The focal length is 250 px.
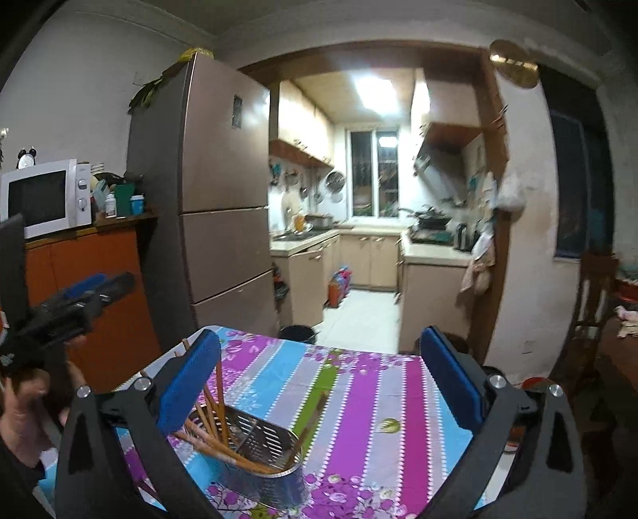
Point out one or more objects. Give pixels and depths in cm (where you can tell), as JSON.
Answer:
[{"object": "orange cabinet", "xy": [106, 339]}, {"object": "microwave", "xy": [44, 197]}, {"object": "striped floral tablecloth", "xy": [359, 391], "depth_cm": 46.9}, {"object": "perforated metal utensil holder", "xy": [259, 459], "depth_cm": 27.6}, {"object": "tall fridge", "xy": [223, 199], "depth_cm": 95.4}, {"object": "black bin", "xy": [297, 333], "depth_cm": 172.0}]

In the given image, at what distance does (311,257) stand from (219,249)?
1.047 metres

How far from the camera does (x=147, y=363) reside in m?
0.852

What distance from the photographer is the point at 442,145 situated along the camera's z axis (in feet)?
5.578

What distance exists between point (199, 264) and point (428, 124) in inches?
61.70

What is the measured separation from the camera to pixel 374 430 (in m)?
0.359

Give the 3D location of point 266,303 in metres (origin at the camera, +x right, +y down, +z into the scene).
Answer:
(-0.297, 0.215, 1.322)

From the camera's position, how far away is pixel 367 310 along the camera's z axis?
2.582 metres

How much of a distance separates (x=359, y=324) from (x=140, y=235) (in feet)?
6.457

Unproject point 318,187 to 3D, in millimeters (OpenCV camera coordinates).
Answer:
(-27, -1125, 3452)

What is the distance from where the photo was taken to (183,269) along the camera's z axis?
0.839 m

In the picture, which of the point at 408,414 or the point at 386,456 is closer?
the point at 386,456

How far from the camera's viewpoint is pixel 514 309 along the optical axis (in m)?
1.061

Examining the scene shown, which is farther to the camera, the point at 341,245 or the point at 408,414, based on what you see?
the point at 341,245

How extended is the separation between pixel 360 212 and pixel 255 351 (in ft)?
10.352

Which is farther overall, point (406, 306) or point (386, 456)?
point (406, 306)

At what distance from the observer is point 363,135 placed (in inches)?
126.07

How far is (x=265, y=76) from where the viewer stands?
1331 millimetres
